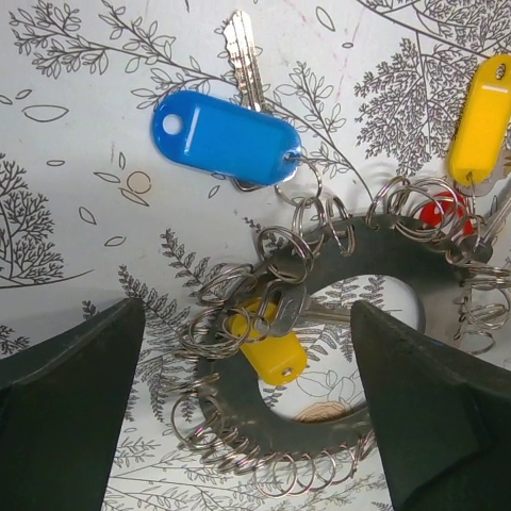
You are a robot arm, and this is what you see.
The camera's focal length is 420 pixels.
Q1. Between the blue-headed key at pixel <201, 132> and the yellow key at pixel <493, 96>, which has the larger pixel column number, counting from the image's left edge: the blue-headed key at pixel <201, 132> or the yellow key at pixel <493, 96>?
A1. The yellow key

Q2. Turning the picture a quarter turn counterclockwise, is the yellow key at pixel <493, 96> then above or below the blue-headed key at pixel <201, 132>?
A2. Above

